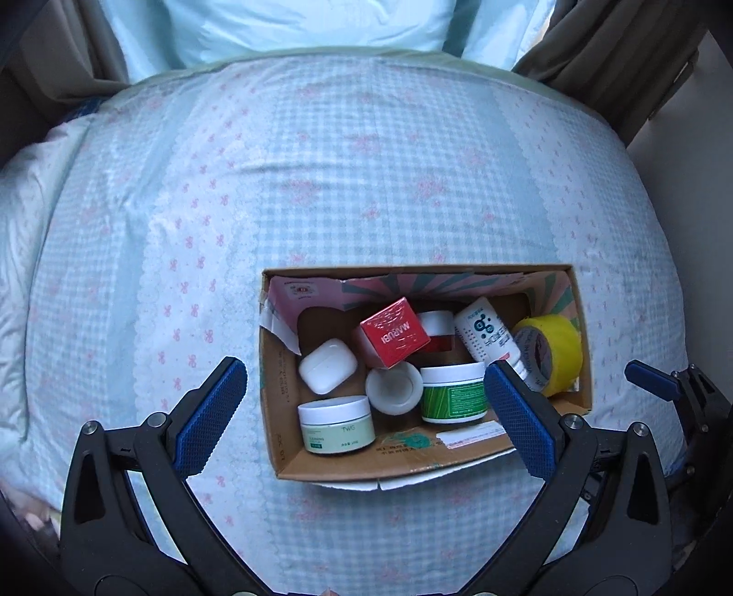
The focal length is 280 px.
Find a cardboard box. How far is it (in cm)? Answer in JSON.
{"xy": [274, 390], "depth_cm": 21.2}
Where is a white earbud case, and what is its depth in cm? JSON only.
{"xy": [328, 372], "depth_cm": 27.4}
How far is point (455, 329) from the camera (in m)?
0.301
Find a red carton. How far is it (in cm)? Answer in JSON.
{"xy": [395, 332], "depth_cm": 21.0}
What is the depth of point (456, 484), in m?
0.264
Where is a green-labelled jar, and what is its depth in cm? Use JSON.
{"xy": [453, 394], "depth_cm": 24.0}
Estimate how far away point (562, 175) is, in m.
0.408
